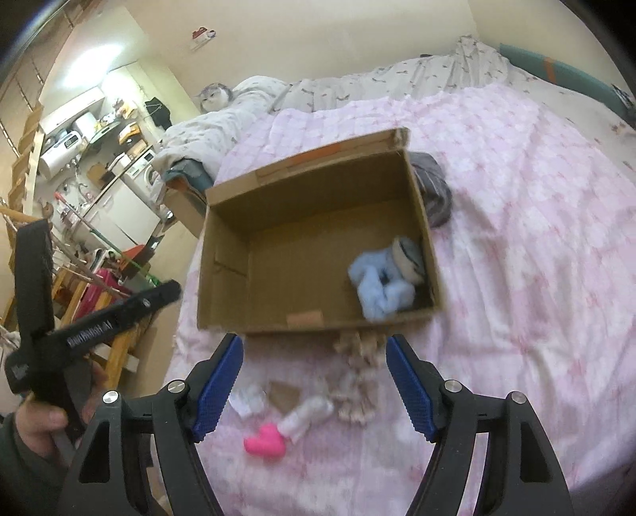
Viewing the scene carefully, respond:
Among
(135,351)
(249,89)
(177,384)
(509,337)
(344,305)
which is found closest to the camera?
(177,384)

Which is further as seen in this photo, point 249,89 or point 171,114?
point 171,114

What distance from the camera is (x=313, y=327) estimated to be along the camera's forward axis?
23.1cm

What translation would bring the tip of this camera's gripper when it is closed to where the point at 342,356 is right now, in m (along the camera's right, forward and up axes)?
(0.031, 0.151, -0.060)

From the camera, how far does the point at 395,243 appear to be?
0.28 meters

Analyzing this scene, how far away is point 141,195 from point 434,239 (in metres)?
2.99

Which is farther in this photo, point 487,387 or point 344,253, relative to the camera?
point 344,253

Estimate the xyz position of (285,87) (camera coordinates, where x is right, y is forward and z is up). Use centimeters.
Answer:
(-16.1, 99.1, 98.3)

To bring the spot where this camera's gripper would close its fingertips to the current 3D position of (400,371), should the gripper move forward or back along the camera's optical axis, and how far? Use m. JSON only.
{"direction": "back", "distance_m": 0.036}

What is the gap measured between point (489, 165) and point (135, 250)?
1.97 m

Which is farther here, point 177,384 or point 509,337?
point 509,337

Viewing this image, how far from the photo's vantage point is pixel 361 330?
0.27m

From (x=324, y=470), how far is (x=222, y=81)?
1981mm

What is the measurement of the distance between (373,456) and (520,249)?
0.31 metres

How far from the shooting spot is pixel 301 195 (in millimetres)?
324

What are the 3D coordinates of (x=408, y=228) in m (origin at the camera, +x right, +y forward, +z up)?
(0.126, 0.315, 0.065)

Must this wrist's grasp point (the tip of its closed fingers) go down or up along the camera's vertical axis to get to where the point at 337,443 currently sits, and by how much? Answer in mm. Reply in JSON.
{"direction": "down", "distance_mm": 147}

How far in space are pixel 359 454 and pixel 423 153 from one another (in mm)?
505

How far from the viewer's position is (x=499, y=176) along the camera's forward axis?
317 millimetres

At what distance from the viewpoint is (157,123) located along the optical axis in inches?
87.07

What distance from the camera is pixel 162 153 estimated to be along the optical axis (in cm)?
54.5

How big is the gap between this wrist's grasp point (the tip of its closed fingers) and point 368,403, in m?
0.14

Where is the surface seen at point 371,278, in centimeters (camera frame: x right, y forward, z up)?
(6.2, 26.7, -0.3)

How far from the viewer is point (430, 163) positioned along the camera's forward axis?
373 millimetres

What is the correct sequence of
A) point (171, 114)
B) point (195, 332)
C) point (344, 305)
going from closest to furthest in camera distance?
point (344, 305) → point (195, 332) → point (171, 114)

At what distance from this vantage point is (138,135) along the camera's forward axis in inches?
81.97

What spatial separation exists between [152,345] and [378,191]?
62.62 inches
